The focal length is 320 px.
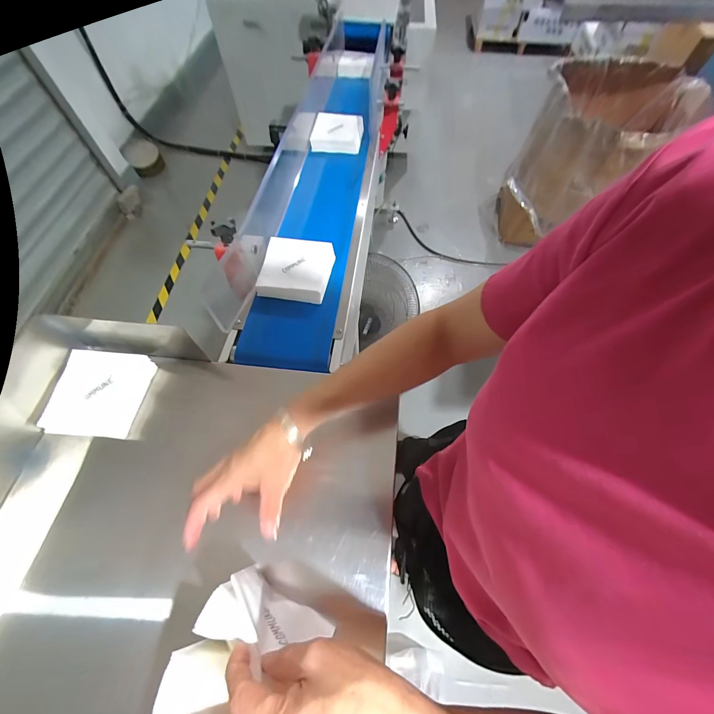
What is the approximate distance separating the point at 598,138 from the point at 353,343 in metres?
1.369

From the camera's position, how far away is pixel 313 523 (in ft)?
2.676

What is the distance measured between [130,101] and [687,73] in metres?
3.022

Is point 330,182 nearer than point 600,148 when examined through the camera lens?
Yes

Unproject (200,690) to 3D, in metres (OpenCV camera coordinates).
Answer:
(-0.118, 0.253, 0.240)

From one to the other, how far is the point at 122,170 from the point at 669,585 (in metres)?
2.728

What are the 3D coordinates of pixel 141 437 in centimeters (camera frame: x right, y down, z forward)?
(-32.0, 11.9, 46.9)

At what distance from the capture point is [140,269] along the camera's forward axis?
2.020 metres

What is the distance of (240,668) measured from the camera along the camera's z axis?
9.01 inches

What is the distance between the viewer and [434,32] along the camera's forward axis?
62.74 inches

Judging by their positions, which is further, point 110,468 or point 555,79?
point 555,79

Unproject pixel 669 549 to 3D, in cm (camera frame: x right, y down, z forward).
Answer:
(13.3, 8.2, 13.5)

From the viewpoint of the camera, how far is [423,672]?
0.929 m

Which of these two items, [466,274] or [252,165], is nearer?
[466,274]

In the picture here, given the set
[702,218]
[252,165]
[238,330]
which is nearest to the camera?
[702,218]

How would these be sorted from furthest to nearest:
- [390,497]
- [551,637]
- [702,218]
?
[390,497] → [551,637] → [702,218]

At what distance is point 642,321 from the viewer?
16.2 cm

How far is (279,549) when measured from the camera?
76.3 cm

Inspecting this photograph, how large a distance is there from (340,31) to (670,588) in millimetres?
1533

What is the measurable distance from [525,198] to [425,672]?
1933mm

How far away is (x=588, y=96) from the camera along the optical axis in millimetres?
1589

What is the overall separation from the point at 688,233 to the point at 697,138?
5.9cm

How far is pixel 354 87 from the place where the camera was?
1.059m
